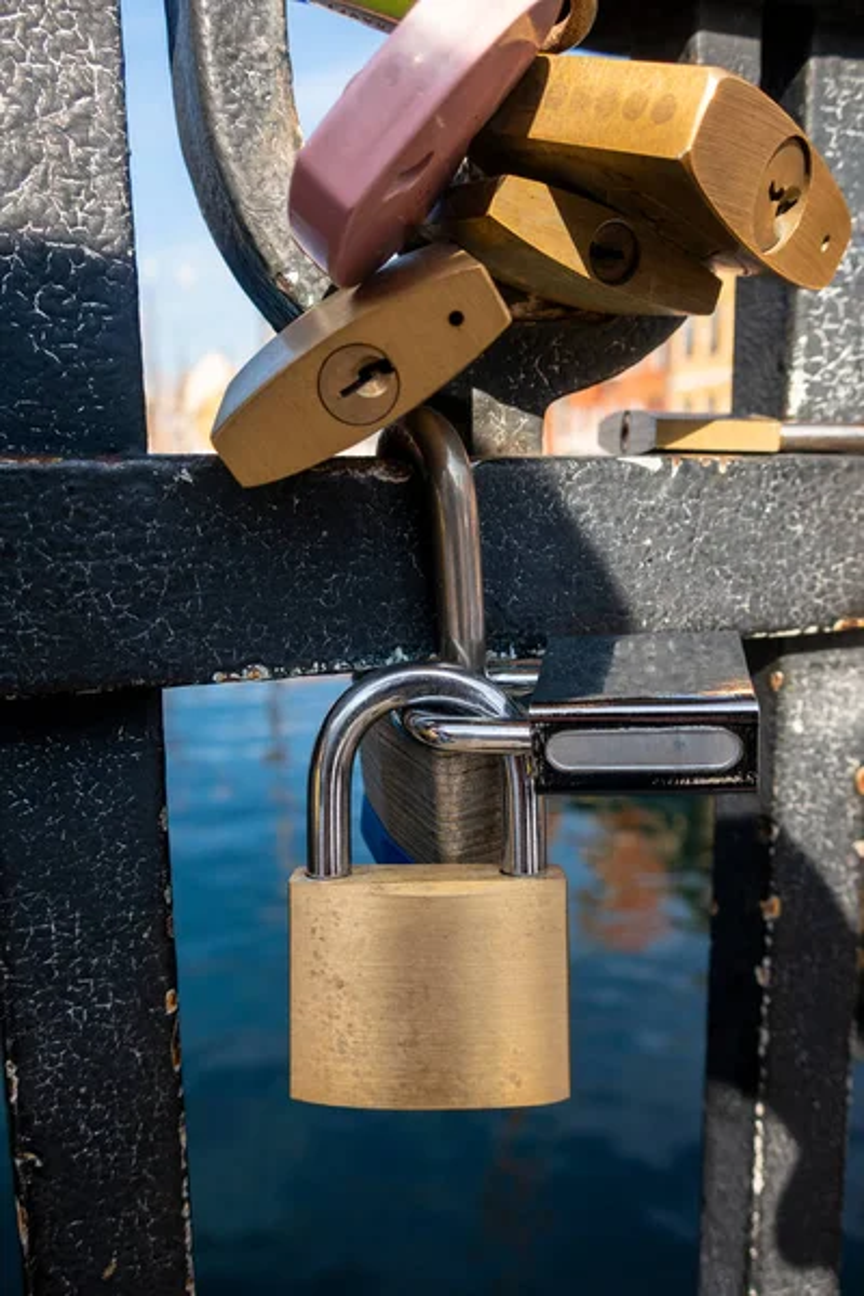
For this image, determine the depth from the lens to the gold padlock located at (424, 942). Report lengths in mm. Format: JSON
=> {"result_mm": 219}
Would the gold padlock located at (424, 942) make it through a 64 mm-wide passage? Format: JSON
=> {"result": true}
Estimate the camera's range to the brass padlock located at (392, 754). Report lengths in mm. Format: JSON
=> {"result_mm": 245}
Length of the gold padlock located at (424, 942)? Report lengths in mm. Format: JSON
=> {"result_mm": 67}
